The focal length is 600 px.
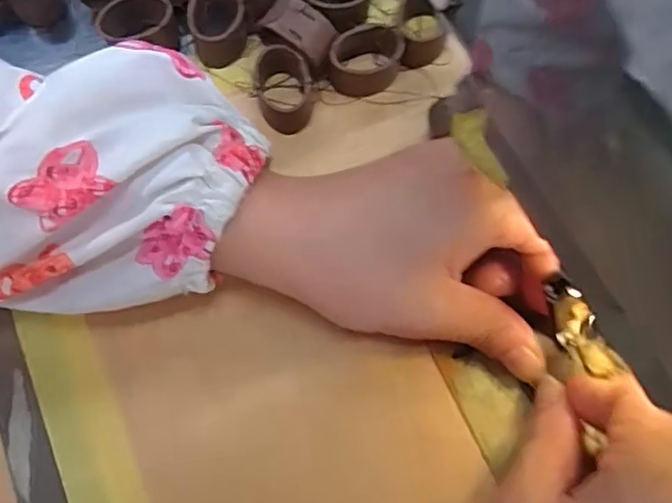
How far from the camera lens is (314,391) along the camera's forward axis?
219 mm

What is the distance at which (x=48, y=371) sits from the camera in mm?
218

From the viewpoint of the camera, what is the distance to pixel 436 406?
0.217 meters

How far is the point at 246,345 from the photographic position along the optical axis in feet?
0.740

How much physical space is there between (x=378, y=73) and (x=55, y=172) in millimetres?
137

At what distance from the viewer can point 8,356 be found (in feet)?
0.721

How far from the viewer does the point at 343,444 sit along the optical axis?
21.3 centimetres

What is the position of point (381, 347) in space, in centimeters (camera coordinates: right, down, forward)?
(1.7, 3.7, 22.7)

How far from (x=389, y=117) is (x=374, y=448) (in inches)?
5.38

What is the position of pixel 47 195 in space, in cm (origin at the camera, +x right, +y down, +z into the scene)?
(-8.4, -1.6, 17.5)

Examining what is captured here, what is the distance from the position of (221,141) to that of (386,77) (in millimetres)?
96

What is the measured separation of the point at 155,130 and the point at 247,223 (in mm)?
39

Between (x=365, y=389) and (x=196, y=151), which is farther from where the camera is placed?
(x=365, y=389)

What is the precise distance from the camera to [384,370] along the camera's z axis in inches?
8.77

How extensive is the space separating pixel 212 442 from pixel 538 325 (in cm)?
12.7

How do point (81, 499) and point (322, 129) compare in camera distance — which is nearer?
point (81, 499)

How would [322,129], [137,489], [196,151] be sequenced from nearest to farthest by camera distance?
[196,151]
[137,489]
[322,129]

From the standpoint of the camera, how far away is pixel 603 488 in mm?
154

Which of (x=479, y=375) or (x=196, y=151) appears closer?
(x=196, y=151)

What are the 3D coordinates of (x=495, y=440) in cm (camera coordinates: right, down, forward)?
(5.7, 6.8, 21.5)

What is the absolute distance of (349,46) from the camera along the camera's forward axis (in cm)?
25.9

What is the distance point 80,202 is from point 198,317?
6.9 cm

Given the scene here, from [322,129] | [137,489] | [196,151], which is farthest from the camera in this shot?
[322,129]
